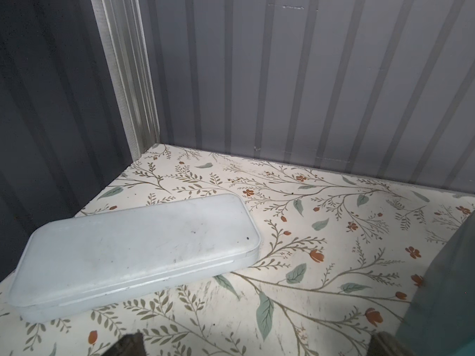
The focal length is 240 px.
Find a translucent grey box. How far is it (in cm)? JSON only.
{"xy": [134, 252], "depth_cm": 20.8}
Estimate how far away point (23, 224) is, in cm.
26.7
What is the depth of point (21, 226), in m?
0.27
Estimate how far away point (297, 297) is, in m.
0.22
